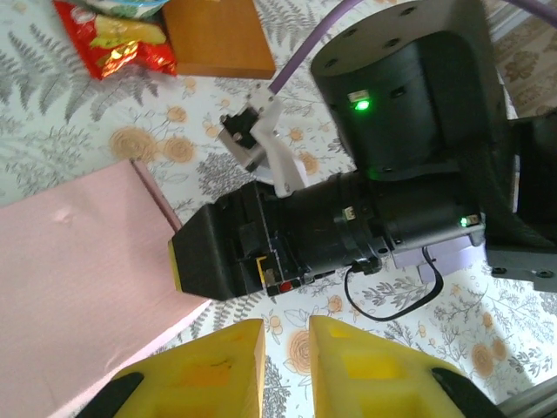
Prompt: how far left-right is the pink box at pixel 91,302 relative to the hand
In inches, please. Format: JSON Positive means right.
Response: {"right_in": -5}

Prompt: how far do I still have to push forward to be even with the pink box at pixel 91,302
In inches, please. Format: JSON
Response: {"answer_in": 4}

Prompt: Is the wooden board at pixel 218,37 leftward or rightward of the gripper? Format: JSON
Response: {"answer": "left"}

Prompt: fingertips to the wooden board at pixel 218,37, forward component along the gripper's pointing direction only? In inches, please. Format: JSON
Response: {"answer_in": 14}

